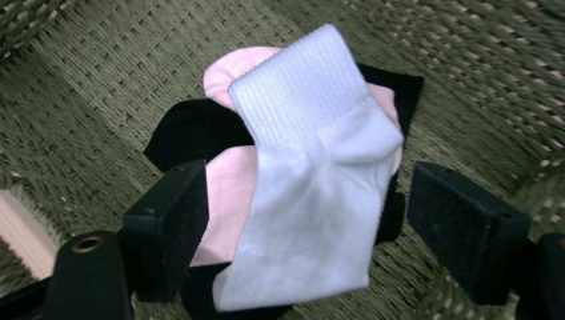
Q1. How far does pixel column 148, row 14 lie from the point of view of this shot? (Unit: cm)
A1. 25.4 centimeters

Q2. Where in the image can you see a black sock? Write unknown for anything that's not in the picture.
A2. column 185, row 131

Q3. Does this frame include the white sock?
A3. Yes

